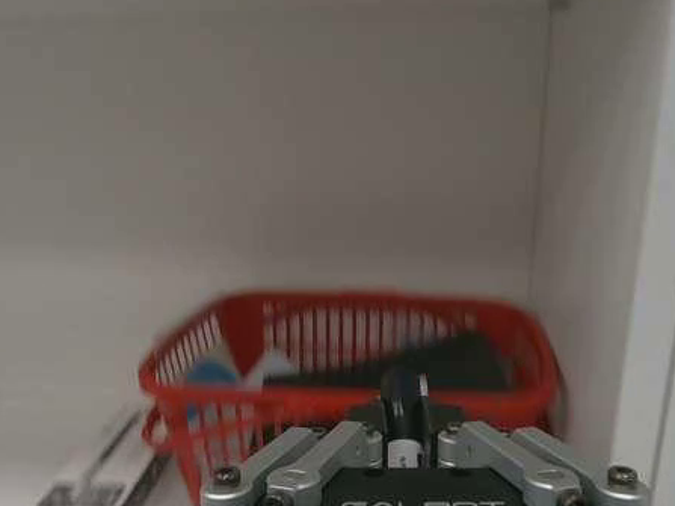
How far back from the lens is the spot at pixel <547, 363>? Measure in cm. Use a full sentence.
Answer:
The spot at pixel <547, 363> is at a depth of 35 centimeters.
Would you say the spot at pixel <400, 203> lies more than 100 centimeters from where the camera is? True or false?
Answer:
false
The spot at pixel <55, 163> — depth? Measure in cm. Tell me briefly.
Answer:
The spot at pixel <55, 163> sits 50 centimeters from the camera.
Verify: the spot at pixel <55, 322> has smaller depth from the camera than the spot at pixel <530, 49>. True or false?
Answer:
false
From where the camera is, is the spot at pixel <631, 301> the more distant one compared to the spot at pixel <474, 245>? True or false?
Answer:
false
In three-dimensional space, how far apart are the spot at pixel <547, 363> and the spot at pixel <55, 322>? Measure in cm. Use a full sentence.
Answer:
The real-world distance between the spot at pixel <547, 363> and the spot at pixel <55, 322> is approximately 43 centimeters.
